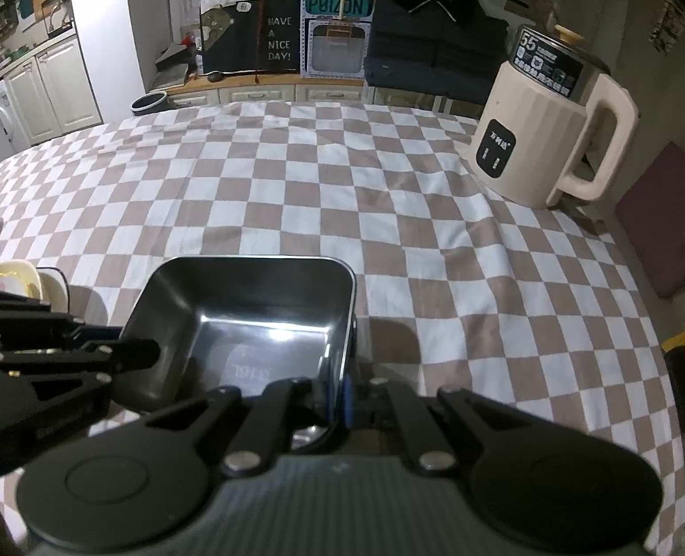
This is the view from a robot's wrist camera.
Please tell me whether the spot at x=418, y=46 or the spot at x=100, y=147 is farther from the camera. the spot at x=418, y=46
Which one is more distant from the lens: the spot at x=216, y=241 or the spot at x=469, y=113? the spot at x=469, y=113
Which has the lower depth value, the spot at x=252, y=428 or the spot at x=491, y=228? the spot at x=252, y=428
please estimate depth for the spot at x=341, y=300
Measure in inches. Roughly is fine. approx. 7 in
